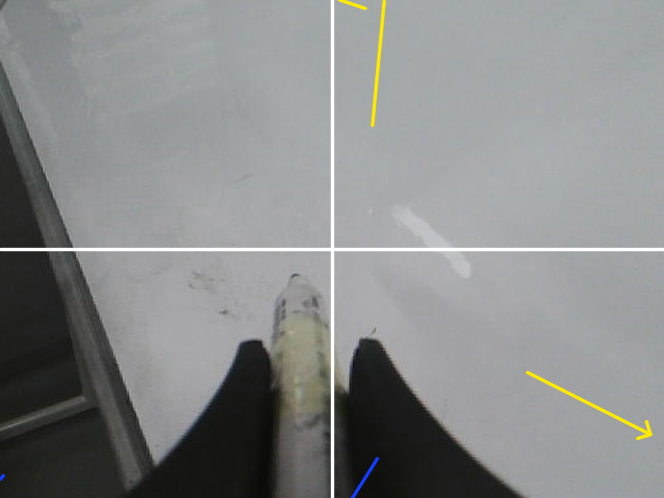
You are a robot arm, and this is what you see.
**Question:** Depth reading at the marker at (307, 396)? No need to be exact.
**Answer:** About 10 centimetres from the camera.

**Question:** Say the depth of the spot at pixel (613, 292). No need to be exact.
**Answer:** Around 20 centimetres.

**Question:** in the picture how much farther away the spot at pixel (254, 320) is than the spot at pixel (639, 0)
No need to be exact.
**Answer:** Around 8 centimetres deeper.

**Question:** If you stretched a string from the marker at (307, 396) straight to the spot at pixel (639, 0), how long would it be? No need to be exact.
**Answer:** Roughly 19 centimetres in a straight line.

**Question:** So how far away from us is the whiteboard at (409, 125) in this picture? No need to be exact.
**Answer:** It's about 26 centimetres away.

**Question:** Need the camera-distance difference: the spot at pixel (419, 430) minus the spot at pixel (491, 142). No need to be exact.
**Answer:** My estimate is -15 centimetres.

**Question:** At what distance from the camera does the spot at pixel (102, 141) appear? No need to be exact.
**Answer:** Looks like 41 centimetres.

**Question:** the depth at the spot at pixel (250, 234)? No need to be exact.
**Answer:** I'd say 31 centimetres.

